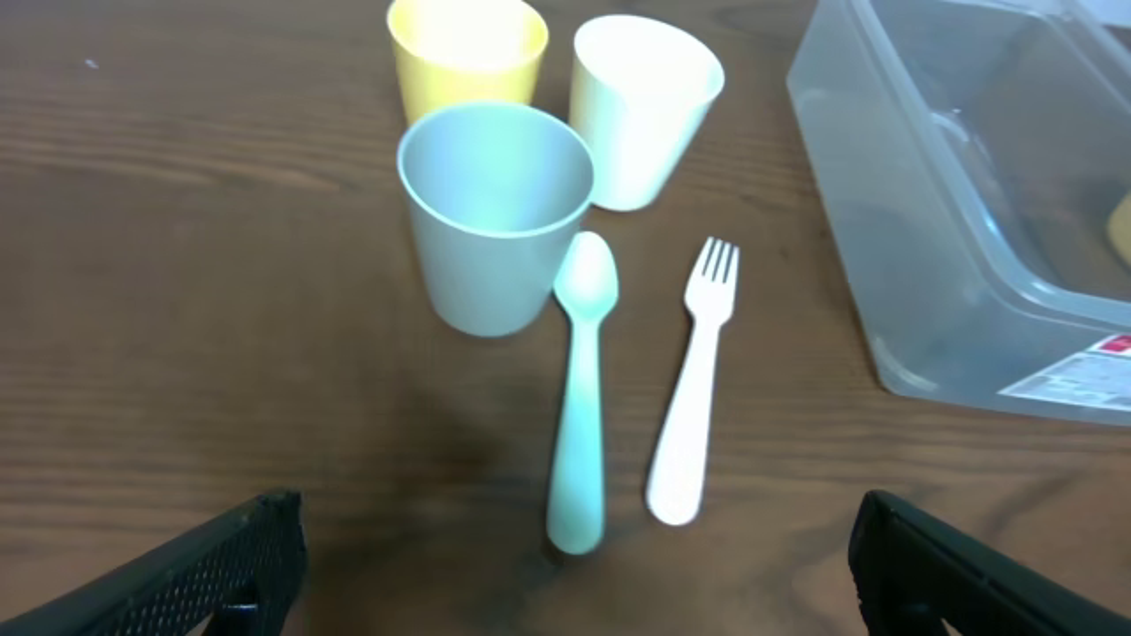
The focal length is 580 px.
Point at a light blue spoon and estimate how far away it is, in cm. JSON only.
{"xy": [587, 290], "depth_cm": 28.7}
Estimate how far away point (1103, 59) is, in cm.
37.0
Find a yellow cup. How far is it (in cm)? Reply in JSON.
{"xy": [469, 43], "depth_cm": 30.4}
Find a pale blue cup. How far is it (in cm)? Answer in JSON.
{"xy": [492, 159], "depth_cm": 25.8}
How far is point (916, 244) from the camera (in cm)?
27.8
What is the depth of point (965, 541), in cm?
7.3
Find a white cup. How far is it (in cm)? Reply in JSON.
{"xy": [654, 62], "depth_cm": 31.0}
